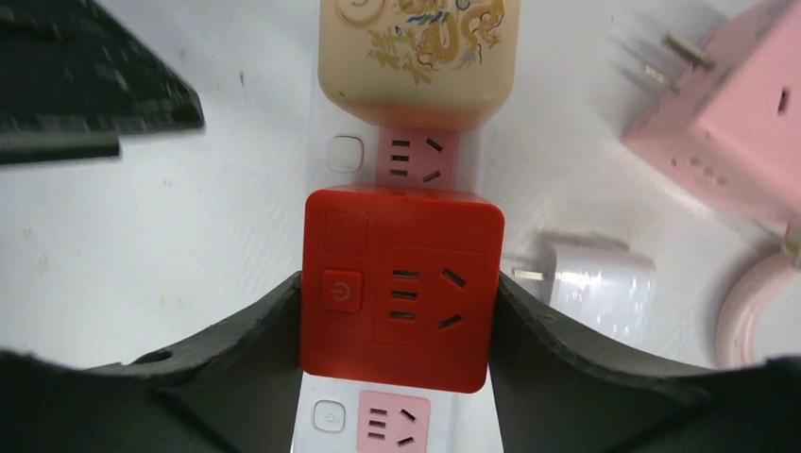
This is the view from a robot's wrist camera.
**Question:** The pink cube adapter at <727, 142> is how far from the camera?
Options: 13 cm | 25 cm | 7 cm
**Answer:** 13 cm

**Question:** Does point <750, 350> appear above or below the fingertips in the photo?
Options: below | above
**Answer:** below

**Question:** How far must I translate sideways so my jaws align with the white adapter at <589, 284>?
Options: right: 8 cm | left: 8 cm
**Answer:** right: 8 cm

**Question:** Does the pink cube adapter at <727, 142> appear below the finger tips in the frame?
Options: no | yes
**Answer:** no

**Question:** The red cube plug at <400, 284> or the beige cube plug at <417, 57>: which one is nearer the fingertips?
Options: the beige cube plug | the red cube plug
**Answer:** the red cube plug

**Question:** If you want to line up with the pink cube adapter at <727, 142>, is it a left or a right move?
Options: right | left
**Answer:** right

